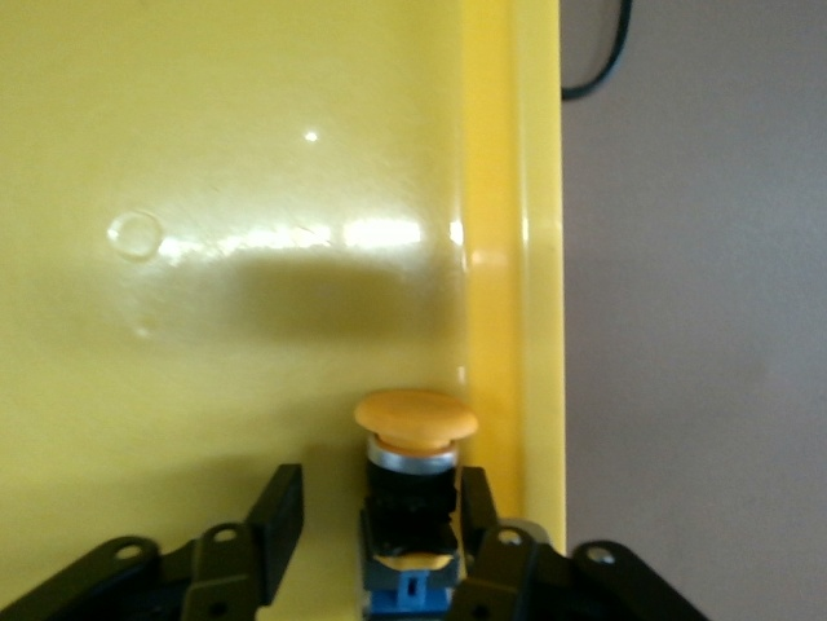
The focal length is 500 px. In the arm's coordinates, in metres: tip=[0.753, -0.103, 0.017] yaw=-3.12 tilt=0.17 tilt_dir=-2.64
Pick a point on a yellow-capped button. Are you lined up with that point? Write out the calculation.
Yellow-capped button: pixel (411, 446)
Spot straight below the gripper: (383, 494)
Offset right in the picture ~ 0.007 m
Offset up in the picture ~ 0.019 m
Picture right, in the arm's axes = (cos(yaw), sin(yaw)) = (cos(-3.12), sin(-3.12)) = (-1.000, -0.022)
Picture up, in the arm's axes = (-sin(yaw), cos(yaw)) = (0.022, -1.000)
Move = offset right * picture right + offset up * picture up = 0.007 * (-1.000, -0.022) + 0.019 * (0.022, -1.000) = (-0.007, -0.019) m
Goal = tip + move = (0.753, -0.103) + (-0.007, -0.019) = (0.746, -0.122) m
Distance to move = sqrt((-0.007)**2 + (-0.019)**2) = 0.02025 m
Lined up (within 0.02 m)? 0.02025 >= 0.02, so no
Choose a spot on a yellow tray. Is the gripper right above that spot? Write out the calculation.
Yellow tray: pixel (259, 155)
Spot straight below the gripper: (383, 494)
Offset right in the picture ~ -0.039 m
Offset up in the picture ~ 0.112 m
Picture right, in the arm's axes = (cos(yaw), sin(yaw)) = (cos(-3.12), sin(-3.12)) = (-1.000, -0.022)
Picture up, in the arm's axes = (-sin(yaw), cos(yaw)) = (0.022, -1.000)
Move = offset right * picture right + offset up * picture up = -0.039 * (-1.000, -0.022) + 0.112 * (0.022, -1.000) = (0.041, -0.111) m
Goal = tip + move = (0.753, -0.103) + (0.041, -0.111) = (0.794, -0.214) m
Distance to move = sqrt(0.041**2 + (-0.111)**2) = 0.118 m
Lined up (within 0.02 m)? 0.118 >= 0.02, so no
